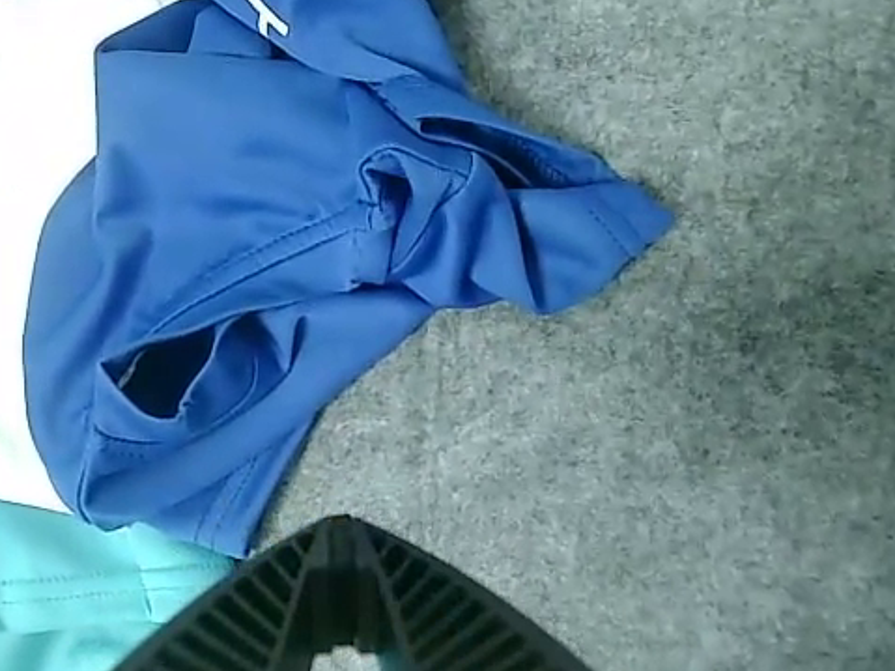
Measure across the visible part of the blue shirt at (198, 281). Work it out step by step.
True span ≈ 17.1 cm
Edge pixels: (30, 421), (458, 67)
Span in pixels = √((458 - 30)² + (421 - 67)²) = 555 px
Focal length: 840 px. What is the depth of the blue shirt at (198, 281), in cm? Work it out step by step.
Depth = focal length · true span / span in pixels = 840 · 17.1 / 555 = 25.9 cm
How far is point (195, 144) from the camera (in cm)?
26.4
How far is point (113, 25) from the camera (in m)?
0.306
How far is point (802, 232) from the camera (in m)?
0.251
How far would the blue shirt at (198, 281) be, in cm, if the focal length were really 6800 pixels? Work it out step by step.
Depth = focal length · true span / span in pixels = 6800 · 17.1 / 555 = 209.5 cm
